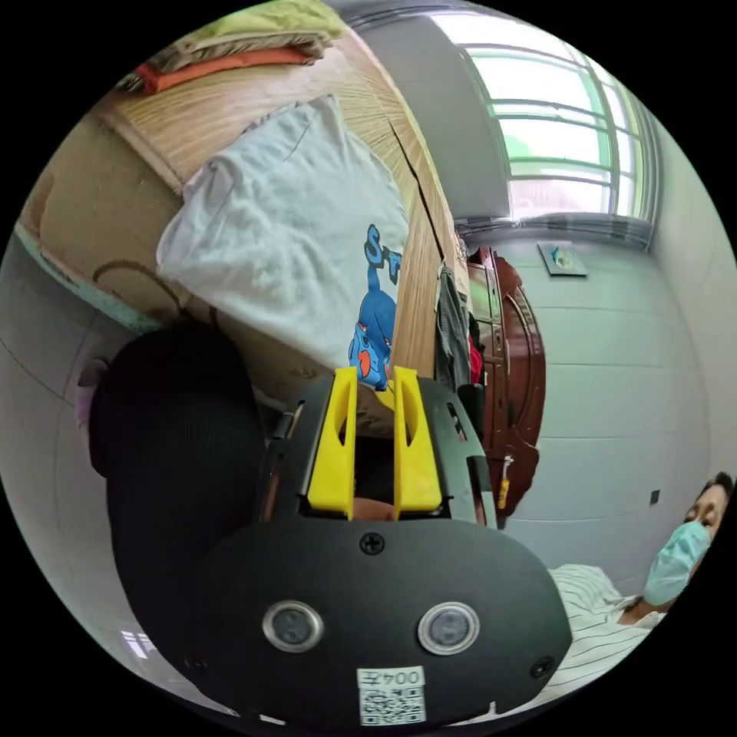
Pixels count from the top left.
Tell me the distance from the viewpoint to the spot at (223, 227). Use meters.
It's 0.128 m away.
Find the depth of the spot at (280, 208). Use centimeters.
Close to 17.2 cm.
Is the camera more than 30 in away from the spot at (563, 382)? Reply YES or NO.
YES
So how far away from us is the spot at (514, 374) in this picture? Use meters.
1.790 m.
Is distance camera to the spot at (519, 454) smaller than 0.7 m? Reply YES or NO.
NO
